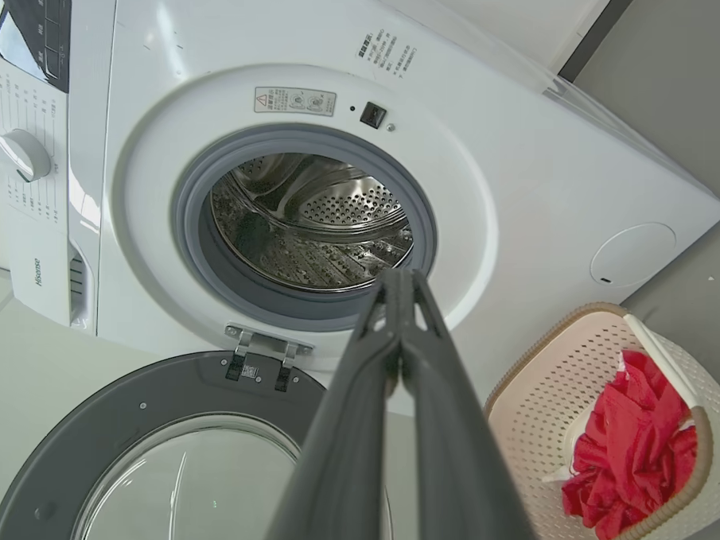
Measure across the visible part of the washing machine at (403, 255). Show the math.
Actual size ≈ 91.7 cm
Edges: (9, 261), (680, 252)
Apparent size = √((680 - 9)² + (261 - 252)²) = 671 px
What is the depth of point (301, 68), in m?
0.374
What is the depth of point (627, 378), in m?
0.531
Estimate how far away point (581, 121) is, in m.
0.399
